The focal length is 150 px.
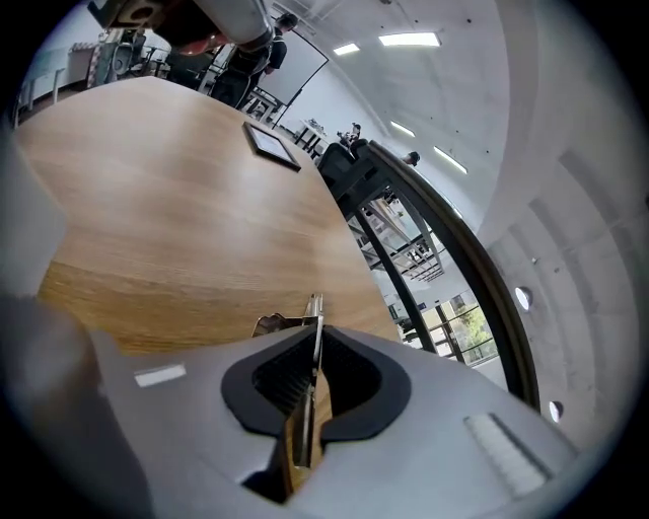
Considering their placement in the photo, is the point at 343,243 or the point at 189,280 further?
the point at 343,243

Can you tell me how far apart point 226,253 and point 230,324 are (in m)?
0.073

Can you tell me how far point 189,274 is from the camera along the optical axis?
109 mm

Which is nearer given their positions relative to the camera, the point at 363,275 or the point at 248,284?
the point at 248,284

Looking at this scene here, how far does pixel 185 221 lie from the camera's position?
0.128 metres

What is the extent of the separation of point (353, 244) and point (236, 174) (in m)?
0.310

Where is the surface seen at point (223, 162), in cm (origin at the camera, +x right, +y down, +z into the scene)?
(-17.5, -16.3, 22.0)

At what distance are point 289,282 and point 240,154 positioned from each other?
296 millimetres

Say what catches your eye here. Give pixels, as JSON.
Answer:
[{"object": "clip", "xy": [315, 311]}]

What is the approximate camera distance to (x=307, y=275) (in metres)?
0.217

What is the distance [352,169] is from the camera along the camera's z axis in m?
0.652

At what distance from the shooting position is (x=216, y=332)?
0.333ft

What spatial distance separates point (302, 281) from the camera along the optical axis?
204 millimetres

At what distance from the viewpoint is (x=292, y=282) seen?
0.625 feet

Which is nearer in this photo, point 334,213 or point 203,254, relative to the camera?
point 203,254

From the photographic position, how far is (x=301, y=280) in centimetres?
20.3

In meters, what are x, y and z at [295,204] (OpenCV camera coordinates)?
(-0.056, -0.105, 0.309)

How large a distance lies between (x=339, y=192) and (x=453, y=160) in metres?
4.621
